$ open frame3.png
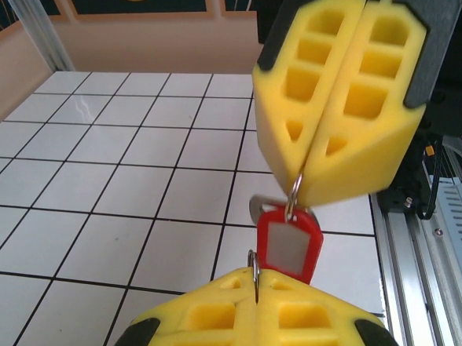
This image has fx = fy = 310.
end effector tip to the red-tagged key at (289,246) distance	1.7 centimetres
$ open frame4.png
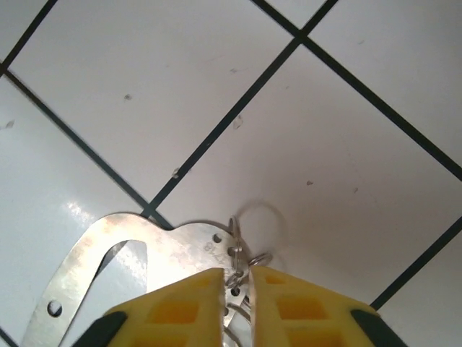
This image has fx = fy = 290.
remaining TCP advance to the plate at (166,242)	3.5 centimetres
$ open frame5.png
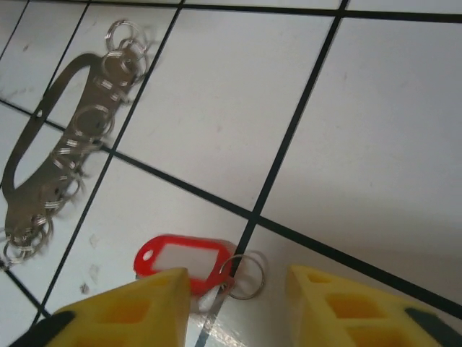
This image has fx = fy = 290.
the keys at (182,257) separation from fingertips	4.7 centimetres
